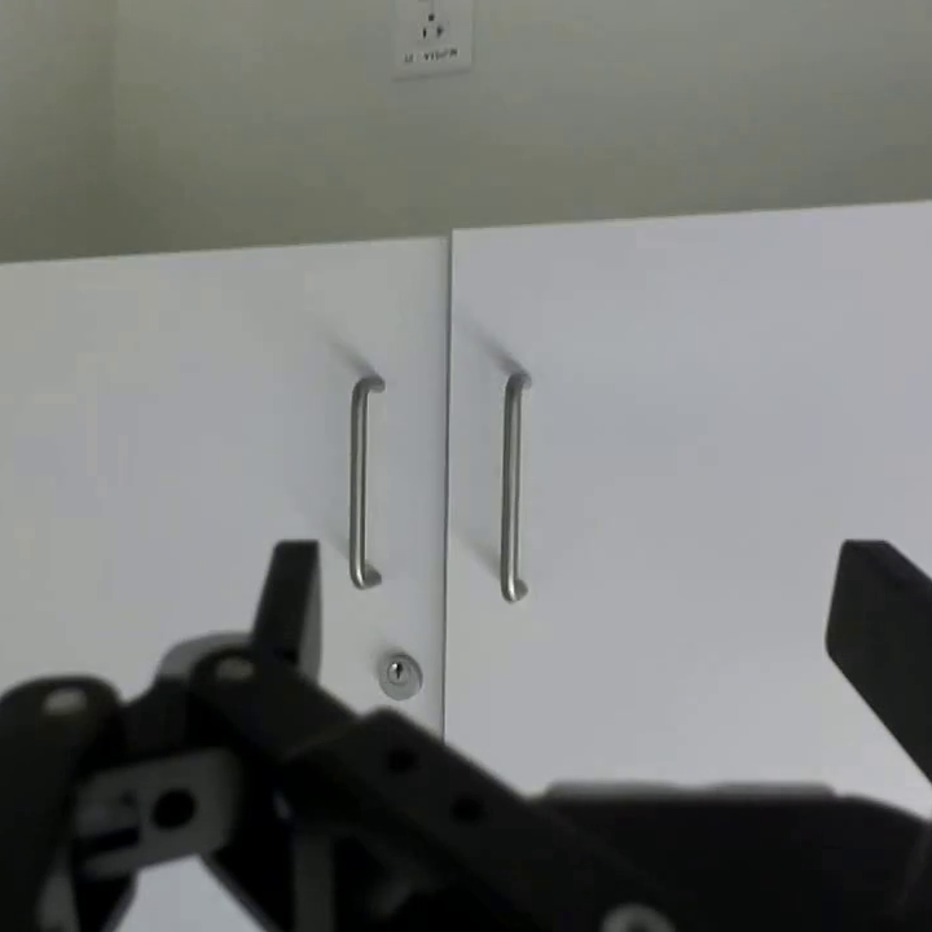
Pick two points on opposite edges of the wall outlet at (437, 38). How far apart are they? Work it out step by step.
Physical size ≈ 7.1 cm
Edge pixels: (395, 38), (471, 38)
Size in the image = 471 − 395 = 76 px
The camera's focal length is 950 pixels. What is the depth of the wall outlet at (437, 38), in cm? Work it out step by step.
Depth = focal length × physical size ÷ size in the image = 950 × 7.1 ÷ 76 = 88.8 cm
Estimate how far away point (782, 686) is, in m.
0.43
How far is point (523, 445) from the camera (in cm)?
47.0
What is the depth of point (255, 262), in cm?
52.5
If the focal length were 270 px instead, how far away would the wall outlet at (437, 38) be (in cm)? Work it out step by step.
Depth = focal length × physical size ÷ size in the image = 270 × 7.1 ÷ 76 = 25.2 cm
